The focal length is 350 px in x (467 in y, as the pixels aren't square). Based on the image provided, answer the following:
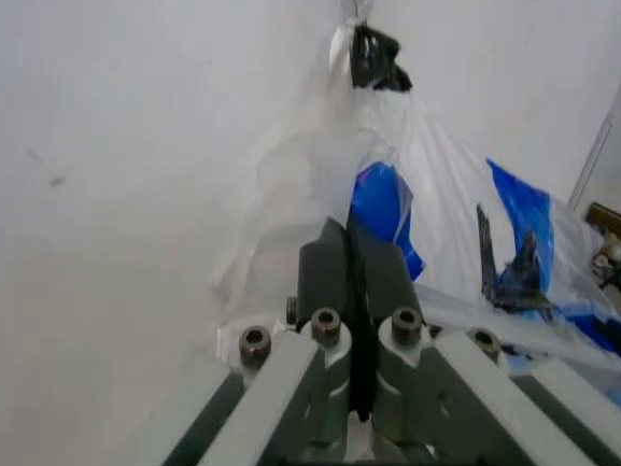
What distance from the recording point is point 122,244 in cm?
32.0

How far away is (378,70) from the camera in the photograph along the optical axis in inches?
13.31

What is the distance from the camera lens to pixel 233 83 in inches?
12.52

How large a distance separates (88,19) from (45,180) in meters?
0.104

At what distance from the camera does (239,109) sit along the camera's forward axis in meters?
0.328

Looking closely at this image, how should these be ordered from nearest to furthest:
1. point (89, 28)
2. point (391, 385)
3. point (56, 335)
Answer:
point (391, 385), point (89, 28), point (56, 335)

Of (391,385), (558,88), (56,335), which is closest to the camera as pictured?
(391,385)

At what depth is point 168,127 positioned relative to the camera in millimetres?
307

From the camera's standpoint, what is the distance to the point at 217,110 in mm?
320

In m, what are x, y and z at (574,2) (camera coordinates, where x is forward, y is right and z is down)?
(0.463, 0.360, -0.236)

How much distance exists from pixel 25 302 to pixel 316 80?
12.16 inches

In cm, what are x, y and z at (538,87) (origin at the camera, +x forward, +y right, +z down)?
(48.6, 32.6, -15.6)

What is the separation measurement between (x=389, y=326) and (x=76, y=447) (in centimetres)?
40.7

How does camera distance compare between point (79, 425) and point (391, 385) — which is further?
point (79, 425)

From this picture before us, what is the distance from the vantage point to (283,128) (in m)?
0.350

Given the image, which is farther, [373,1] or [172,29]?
[373,1]

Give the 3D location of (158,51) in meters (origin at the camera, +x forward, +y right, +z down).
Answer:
(0.286, -0.127, -0.114)

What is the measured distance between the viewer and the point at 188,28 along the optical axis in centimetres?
29.0

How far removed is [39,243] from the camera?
292 millimetres

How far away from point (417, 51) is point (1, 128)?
390mm

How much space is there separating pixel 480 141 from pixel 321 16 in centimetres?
27.0

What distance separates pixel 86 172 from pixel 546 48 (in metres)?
0.567

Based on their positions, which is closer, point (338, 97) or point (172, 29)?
point (172, 29)
